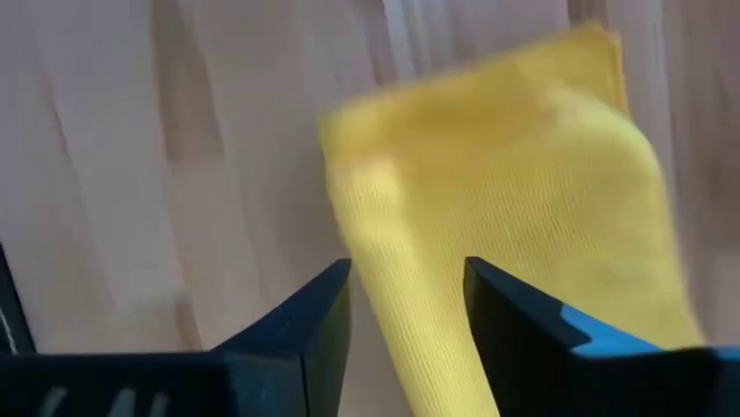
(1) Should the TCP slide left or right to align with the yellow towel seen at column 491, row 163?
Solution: Right
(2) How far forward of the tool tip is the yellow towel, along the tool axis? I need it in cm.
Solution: ~7.8 centimeters
